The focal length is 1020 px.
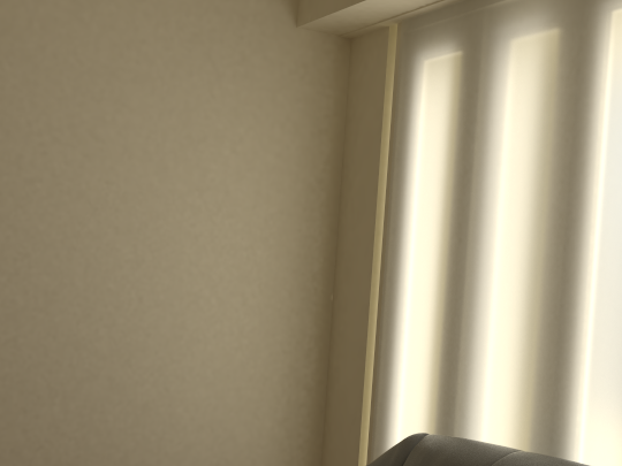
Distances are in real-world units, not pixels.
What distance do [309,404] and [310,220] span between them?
2.94ft

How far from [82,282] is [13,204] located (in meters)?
0.45

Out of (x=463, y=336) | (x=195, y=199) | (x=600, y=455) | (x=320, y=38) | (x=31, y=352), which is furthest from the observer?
(x=320, y=38)

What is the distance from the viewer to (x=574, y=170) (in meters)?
3.55

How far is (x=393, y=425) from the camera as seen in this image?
4.40 m

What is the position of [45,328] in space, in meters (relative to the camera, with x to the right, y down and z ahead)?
(-1.14, 0.41, 4.34)

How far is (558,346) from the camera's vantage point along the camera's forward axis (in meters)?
3.54

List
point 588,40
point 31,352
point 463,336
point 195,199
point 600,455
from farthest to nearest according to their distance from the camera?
1. point 195,199
2. point 31,352
3. point 463,336
4. point 588,40
5. point 600,455

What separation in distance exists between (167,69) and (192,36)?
0.20m

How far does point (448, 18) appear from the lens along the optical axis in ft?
14.1

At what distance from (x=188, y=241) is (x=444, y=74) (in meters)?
1.36

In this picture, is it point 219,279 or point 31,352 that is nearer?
point 31,352

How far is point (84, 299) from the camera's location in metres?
4.42

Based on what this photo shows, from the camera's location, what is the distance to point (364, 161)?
4834 mm

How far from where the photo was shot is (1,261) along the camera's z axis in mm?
4253

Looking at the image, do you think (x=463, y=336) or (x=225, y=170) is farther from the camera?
(x=225, y=170)

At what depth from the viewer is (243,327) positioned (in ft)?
15.7

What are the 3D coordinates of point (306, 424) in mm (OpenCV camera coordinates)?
(-20, 930, 4933)

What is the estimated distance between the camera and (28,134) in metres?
4.31

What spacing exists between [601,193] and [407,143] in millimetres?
1225

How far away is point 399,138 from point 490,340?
1103 millimetres

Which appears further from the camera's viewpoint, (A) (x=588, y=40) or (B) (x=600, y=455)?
(A) (x=588, y=40)

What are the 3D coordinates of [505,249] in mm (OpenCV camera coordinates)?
(723, 61, 3836)
